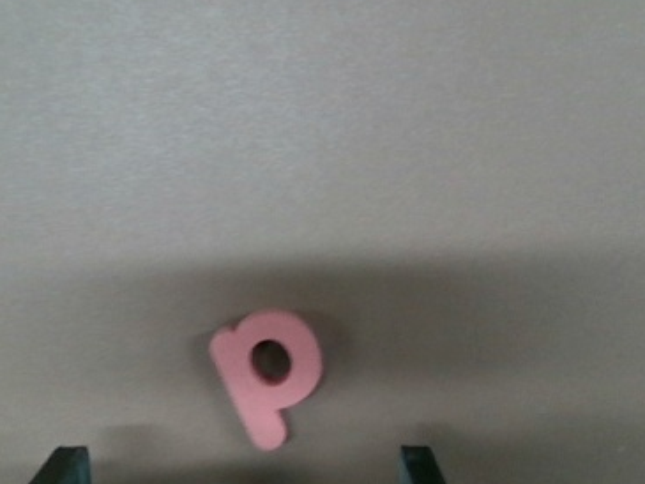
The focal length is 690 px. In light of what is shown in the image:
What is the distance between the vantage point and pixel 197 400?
181mm

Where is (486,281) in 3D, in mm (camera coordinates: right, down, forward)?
(43, 10, 184)

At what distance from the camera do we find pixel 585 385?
0.188 metres

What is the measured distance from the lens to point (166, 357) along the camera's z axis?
18.0 cm

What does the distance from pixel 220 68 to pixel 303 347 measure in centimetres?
7.5

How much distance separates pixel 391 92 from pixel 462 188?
0.102 feet

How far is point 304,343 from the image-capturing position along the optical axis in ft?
0.578

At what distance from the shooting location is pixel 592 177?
0.603 ft

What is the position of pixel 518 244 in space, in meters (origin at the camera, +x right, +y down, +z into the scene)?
(0.052, 0.001, 0.184)

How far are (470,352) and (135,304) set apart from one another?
9.0 cm

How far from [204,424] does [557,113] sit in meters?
0.124

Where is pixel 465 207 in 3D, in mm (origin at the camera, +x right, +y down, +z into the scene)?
(37, -9, 182)

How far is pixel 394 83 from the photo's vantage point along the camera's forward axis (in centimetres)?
17.9

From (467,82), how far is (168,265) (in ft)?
0.301

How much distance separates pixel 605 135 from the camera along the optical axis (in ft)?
0.602

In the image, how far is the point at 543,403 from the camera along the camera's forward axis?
187 millimetres

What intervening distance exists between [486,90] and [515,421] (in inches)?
3.47

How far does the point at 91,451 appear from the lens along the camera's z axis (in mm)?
180
